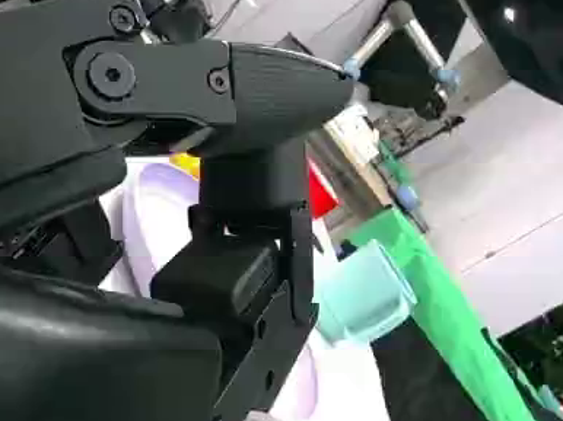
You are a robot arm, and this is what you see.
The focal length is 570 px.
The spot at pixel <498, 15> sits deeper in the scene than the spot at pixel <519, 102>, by 1.33 m.
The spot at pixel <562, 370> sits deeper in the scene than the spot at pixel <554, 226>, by 1.46 m.
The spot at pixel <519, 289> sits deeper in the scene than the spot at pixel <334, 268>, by 2.09 m.
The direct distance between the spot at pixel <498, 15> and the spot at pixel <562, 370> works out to 2.66 m.
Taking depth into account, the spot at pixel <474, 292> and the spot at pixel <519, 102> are 1.17 m apart.
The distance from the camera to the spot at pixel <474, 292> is 2.68 m.
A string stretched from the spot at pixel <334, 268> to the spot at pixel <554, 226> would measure 2.28 m.
